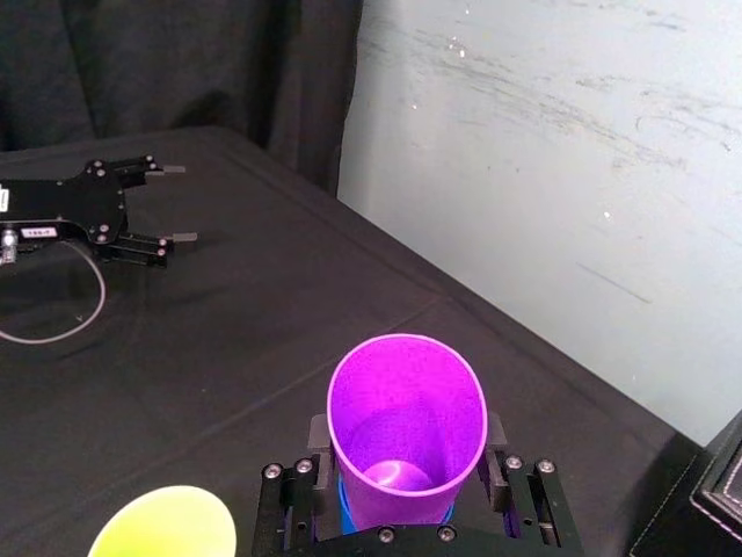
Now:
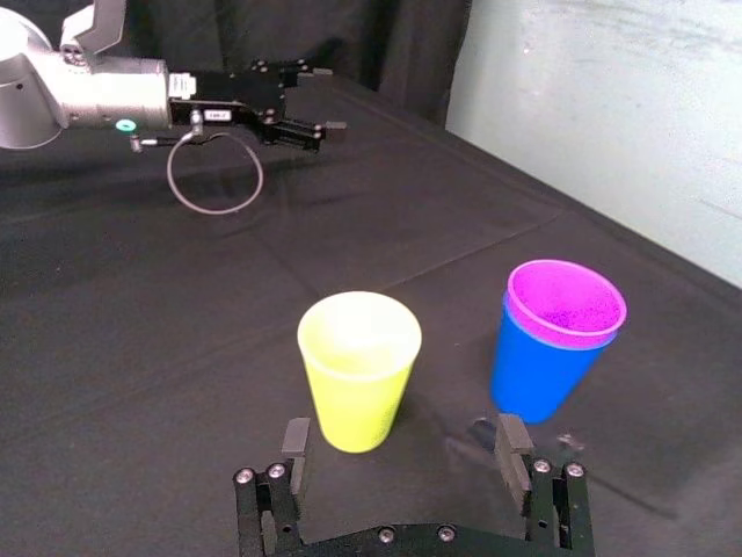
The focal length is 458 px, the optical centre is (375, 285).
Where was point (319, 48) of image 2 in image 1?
[201, 101]
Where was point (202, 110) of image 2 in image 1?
[17, 230]
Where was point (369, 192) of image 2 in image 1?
[240, 282]
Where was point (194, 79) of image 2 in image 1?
[7, 192]
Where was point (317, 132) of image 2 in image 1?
[161, 248]
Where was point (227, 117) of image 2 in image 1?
[52, 234]
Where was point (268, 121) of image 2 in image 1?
[101, 239]
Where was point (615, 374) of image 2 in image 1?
[477, 503]
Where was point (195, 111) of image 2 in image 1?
[8, 232]
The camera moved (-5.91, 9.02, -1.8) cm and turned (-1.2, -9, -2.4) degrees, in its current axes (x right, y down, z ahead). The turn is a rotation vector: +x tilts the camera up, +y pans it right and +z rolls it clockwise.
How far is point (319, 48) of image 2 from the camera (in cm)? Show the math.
In image 1: (201, 101)
Lens distortion: small
With the camera's turn undone = (201, 101) rotated by (1.2, 9, 2.4) degrees = (286, 93)
Disparity in y = 93 − 48 = 45 px
Pixels from centre = 93 − 285 = -192 px
Depth = (focal length × move down − pixels from centre × move ahead) ÷ disparity = (458 × 9.02 − (-192) × (-1.8)) ÷ 45 = (4131.16 − 345.6) ÷ 45 = 3785.56 ÷ 45 = 84.1 cm
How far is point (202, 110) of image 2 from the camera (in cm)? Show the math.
In image 1: (17, 230)
Lens distortion: small
With the camera's turn undone = (17, 230) rotated by (1.2, 9, 2.4) degrees = (123, 214)
Disparity in y = 214 − 110 = 104 px
Pixels from centre = 214 − 285 = -71 px
Depth = (focal length × move down − pixels from centre × move ahead) ÷ disparity = (458 × 9.02 − (-71) × (-1.8)) ÷ 104 = (4131.16 − 127.8) ÷ 104 = 4003.36 ÷ 104 = 38.5 cm
